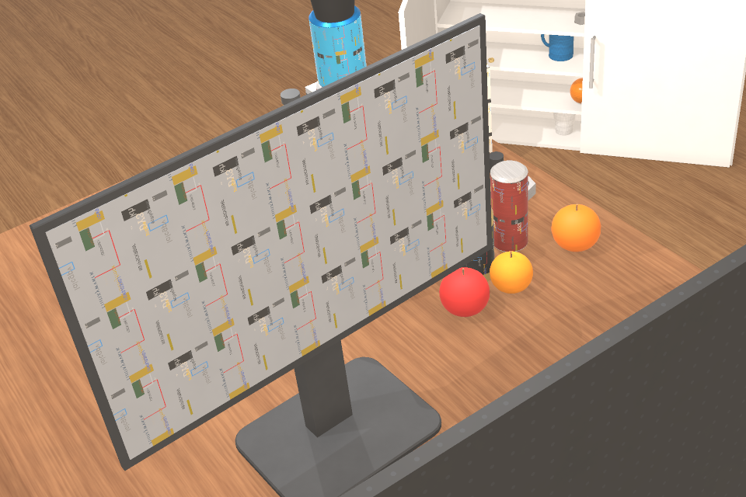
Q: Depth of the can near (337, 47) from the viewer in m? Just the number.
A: 1.5
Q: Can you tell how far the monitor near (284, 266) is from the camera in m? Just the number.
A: 1.1
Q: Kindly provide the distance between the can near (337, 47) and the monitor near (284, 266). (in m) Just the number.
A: 0.5
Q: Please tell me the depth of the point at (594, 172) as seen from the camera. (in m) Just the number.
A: 3.2
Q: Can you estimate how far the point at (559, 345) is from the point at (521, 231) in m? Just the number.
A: 0.2
